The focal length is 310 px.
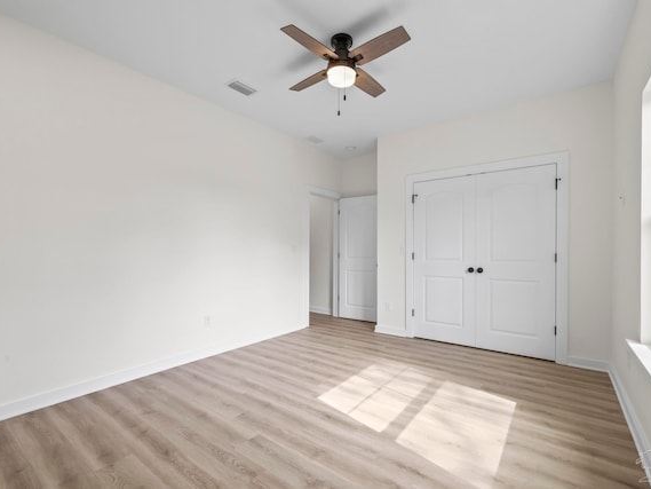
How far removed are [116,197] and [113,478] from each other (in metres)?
2.19

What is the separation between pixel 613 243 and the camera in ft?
9.45

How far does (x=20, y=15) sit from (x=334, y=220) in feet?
14.1

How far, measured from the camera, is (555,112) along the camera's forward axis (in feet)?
10.8

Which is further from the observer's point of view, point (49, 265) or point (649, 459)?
point (49, 265)

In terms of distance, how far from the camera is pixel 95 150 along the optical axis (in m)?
2.76

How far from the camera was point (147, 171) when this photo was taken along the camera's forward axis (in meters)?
3.11

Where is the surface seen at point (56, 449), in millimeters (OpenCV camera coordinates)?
(-1628, 1243, 1945)

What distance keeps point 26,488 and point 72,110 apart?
2616 mm

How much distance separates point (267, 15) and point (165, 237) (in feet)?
7.27

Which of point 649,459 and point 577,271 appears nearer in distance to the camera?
point 649,459

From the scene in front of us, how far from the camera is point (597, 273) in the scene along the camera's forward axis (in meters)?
3.06

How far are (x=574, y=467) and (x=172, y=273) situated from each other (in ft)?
11.5

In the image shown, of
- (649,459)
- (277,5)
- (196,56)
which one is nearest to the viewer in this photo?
(649,459)

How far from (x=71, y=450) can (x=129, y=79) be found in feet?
9.84

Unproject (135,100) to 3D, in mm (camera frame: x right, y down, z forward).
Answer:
(-1804, -1371, 3034)

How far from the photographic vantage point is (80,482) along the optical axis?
1662mm

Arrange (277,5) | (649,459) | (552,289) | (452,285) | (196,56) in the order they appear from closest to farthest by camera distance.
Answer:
(649,459), (277,5), (196,56), (552,289), (452,285)

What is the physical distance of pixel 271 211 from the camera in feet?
14.4

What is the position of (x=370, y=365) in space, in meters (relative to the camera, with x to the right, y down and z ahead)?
(0.47, 1.26, 3.24)

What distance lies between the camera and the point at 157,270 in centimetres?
317

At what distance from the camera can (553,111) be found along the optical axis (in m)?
3.31
